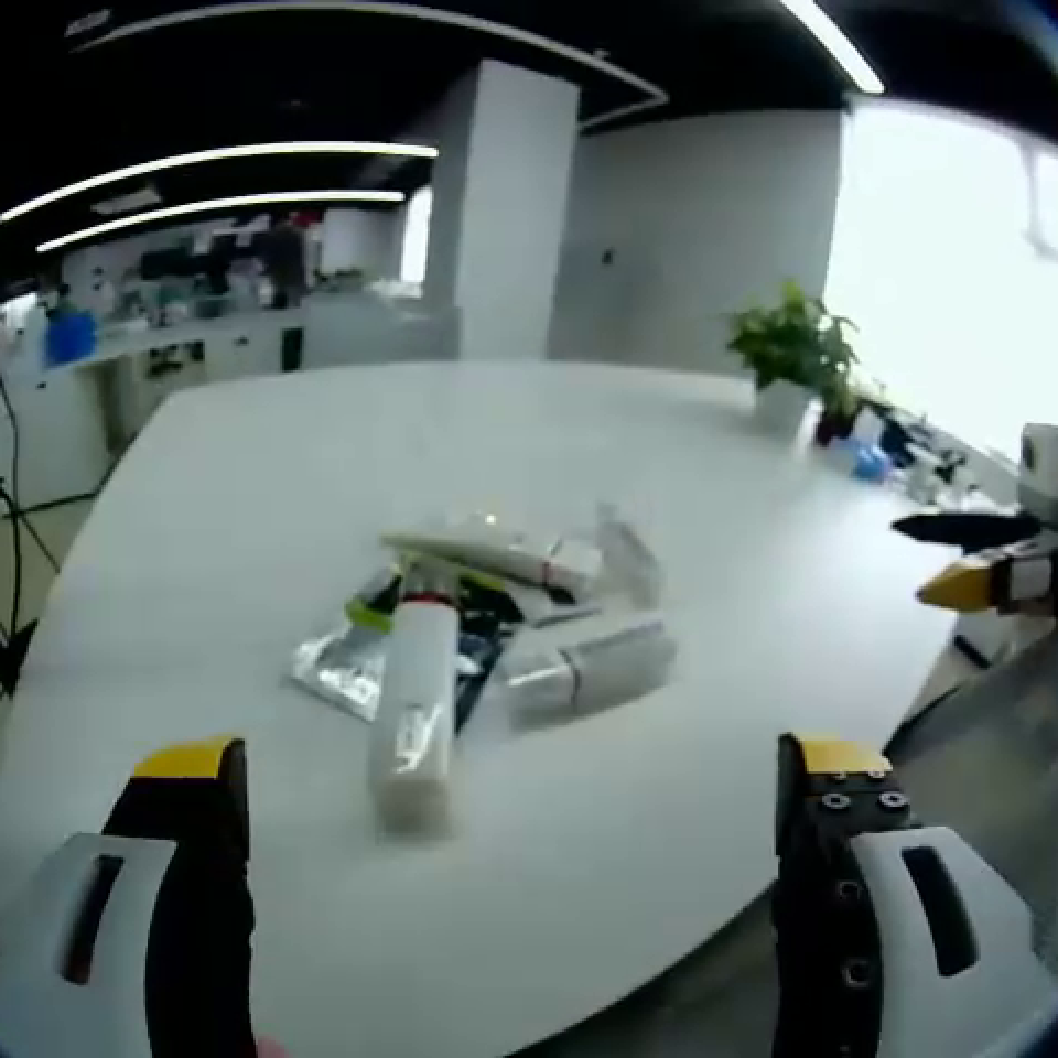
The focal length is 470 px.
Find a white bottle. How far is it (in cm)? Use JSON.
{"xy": [411, 750], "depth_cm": 19.4}
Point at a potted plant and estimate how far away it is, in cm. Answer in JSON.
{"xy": [796, 351], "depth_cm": 81.5}
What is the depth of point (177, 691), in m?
0.238
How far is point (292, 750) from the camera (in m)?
0.223
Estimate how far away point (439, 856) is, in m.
0.184
